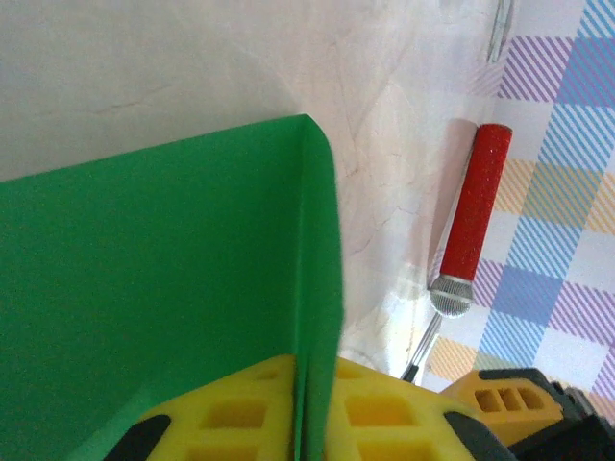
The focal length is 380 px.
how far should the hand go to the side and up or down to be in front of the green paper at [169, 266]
3 centimeters left; 3 centimeters up
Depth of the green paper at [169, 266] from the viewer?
about 9 centimeters
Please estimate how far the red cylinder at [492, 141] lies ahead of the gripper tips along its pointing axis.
about 37 centimeters
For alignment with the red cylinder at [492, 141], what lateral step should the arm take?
22 centimeters right
